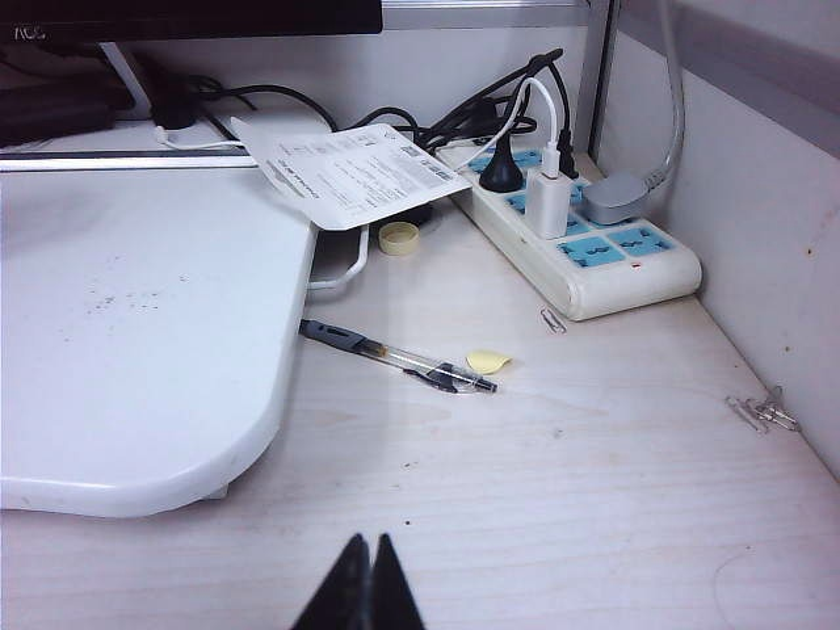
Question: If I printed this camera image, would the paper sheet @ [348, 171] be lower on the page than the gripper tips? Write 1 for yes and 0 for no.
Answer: 0.

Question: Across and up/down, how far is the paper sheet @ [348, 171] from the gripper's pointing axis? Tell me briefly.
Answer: Go 6 cm left and 6 cm down.

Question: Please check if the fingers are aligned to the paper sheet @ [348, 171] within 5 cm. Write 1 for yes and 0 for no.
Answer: 0

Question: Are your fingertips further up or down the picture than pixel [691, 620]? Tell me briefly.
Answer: In the picture, the fingertips appear further up.

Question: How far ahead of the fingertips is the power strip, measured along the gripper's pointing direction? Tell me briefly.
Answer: About 34 cm.

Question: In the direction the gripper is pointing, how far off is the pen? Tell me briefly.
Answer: Something like 23 cm.

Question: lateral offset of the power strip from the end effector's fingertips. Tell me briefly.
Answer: It's 11 cm right.

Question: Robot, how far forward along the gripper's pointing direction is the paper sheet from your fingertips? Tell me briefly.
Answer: Roughly 36 cm ahead of the tips.

